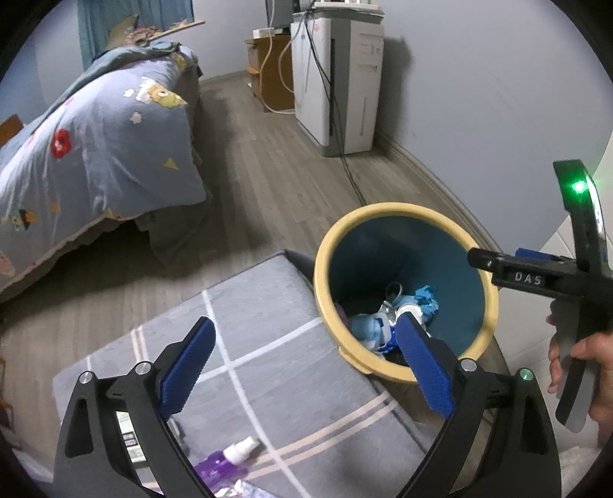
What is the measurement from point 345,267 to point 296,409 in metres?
0.221

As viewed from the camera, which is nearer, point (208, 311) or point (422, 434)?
point (422, 434)

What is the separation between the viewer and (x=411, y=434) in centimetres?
18.1

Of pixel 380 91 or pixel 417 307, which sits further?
pixel 380 91

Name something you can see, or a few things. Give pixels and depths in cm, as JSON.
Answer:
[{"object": "rug", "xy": [268, 307], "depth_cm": 28.4}, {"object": "small bottle", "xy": [241, 449], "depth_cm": 16.9}]

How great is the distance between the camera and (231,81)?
203.6cm

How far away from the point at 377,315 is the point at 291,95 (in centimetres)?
132.4

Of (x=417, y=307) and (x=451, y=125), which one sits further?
(x=451, y=125)

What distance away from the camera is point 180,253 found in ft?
2.057

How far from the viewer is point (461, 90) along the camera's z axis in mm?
439

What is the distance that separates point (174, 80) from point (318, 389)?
939 mm

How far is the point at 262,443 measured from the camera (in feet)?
0.622

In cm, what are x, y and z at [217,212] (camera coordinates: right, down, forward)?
(-29.2, -13.3, 72.1)

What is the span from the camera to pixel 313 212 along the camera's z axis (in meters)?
0.708

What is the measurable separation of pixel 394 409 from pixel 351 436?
5.5cm

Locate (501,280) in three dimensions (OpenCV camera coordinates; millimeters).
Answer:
(146, 21, 132)

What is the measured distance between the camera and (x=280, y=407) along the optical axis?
0.214 m

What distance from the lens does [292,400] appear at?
0.219m
